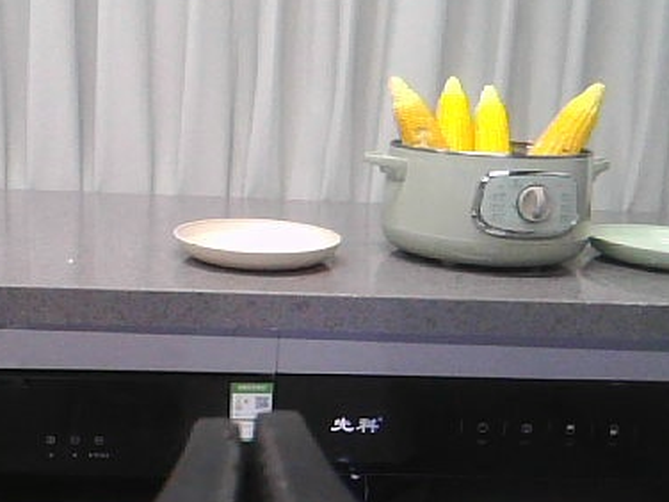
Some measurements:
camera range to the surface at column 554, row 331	91.6cm
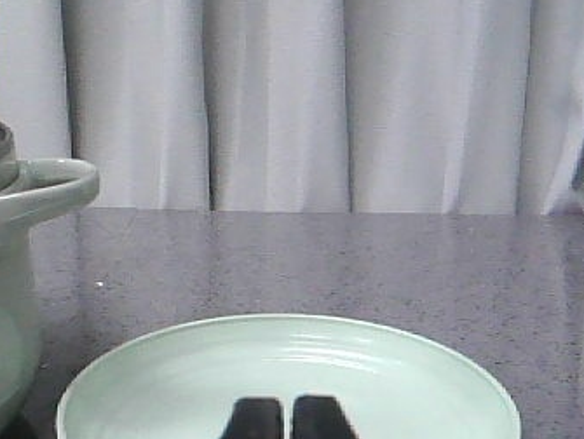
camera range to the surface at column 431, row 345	43.5cm
